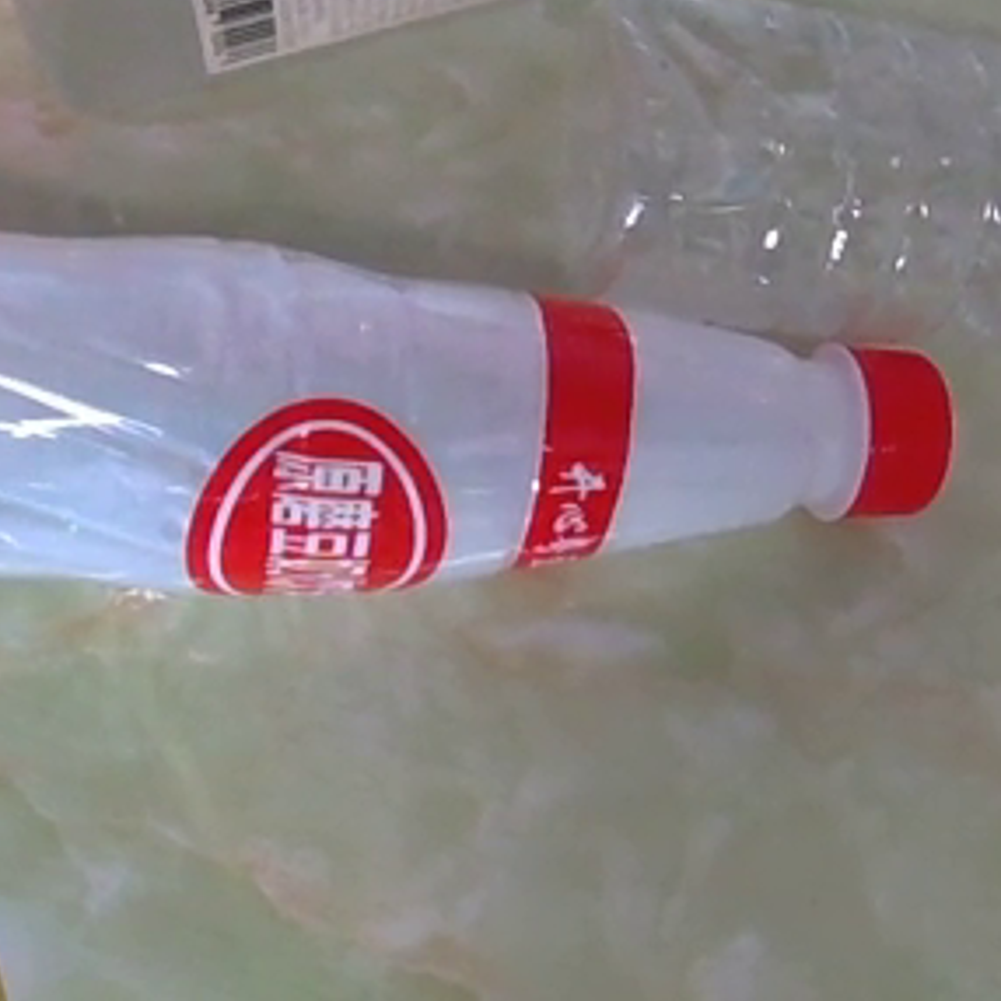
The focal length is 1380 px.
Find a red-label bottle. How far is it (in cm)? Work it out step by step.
Pixel: (337, 442)
Edge pixels: (240, 593), (242, 246)
Size in the image = √((242 - 240)² + (593 - 246)²) = 347 px
Real size ≈ 5.1 cm
Depth = focal length · real size / size in the image = 1380 · 5.1 / 347 = 20.3 cm
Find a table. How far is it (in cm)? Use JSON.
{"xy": [932, 855], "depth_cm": 24.1}
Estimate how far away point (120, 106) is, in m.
0.254
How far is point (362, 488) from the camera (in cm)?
19.6
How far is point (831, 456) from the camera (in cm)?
23.1
